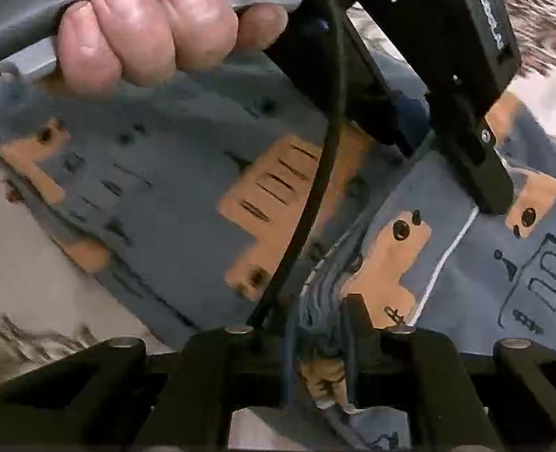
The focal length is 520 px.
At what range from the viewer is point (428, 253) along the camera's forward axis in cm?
19.5

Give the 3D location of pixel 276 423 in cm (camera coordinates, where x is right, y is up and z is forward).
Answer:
(-0.1, -6.9, 17.6)

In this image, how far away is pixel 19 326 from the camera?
0.177 meters

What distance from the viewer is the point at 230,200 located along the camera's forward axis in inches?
8.75

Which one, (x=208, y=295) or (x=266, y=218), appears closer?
(x=208, y=295)

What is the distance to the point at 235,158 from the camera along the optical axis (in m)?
0.234

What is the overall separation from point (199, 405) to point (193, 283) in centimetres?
12.8

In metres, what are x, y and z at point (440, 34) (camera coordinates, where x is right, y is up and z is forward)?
(0.053, 0.062, 0.159)

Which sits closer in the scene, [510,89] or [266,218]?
[266,218]

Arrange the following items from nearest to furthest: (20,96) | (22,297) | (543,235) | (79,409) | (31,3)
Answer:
(79,409)
(31,3)
(22,297)
(543,235)
(20,96)

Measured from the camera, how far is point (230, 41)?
15.6cm

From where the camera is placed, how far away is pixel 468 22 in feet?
0.481

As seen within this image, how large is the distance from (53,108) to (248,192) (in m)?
0.107

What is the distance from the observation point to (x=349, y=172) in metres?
0.231

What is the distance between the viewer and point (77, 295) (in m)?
0.192

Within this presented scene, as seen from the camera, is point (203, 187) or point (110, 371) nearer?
point (110, 371)

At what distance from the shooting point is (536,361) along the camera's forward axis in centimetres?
8.0

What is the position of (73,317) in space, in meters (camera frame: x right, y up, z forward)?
(-0.077, -0.035, 0.186)

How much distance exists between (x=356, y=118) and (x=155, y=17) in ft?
0.380

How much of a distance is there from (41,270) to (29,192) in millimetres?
41

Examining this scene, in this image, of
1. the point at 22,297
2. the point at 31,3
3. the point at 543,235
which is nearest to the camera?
the point at 31,3

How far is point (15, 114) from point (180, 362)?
7.80 inches

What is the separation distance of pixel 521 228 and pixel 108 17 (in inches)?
7.09
